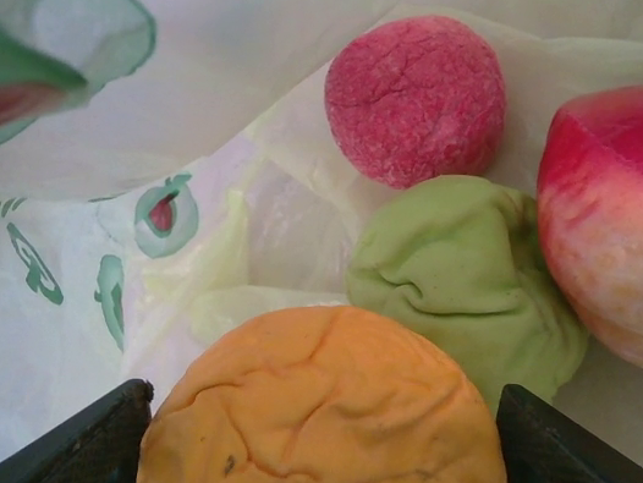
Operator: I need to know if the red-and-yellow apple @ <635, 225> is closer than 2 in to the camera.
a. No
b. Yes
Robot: a
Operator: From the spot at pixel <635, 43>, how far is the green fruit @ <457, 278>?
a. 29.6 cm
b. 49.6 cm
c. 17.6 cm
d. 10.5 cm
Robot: d
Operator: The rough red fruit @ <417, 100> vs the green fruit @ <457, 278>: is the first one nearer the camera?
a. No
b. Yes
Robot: a
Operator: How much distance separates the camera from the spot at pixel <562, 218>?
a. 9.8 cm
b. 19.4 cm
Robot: a
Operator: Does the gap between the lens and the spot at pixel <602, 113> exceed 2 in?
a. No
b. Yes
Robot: b
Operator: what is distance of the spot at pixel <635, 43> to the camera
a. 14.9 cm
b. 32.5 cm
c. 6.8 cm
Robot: a
